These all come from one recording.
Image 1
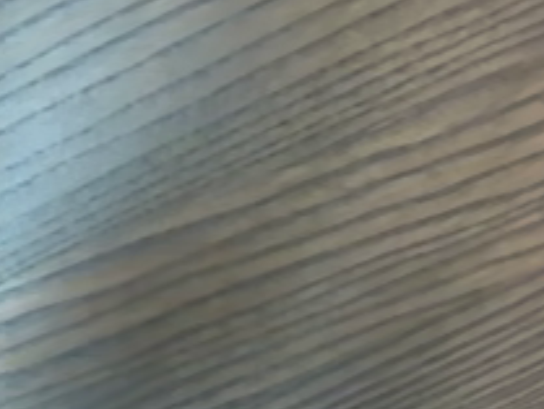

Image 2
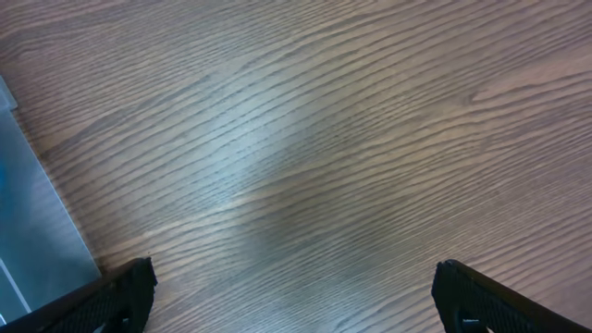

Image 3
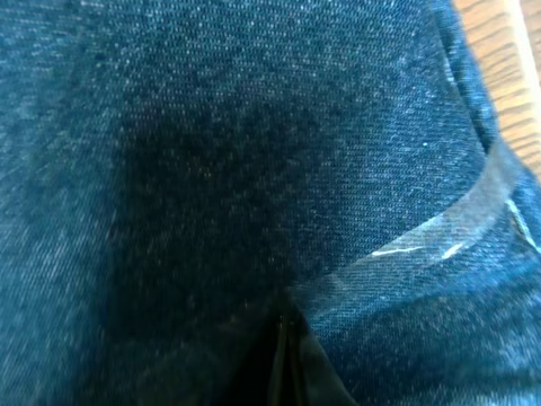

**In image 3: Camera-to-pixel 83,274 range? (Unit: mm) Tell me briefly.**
Pixel 83,274 appears at a camera distance of 166mm.

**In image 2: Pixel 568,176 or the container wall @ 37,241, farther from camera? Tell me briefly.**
Of pixel 568,176 and the container wall @ 37,241, the camera is farther from pixel 568,176.

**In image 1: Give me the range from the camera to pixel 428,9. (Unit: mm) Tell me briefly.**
The depth of pixel 428,9 is 322mm.

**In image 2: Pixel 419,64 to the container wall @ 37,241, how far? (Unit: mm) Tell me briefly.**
The straight-line distance between pixel 419,64 and the container wall @ 37,241 is 421mm.

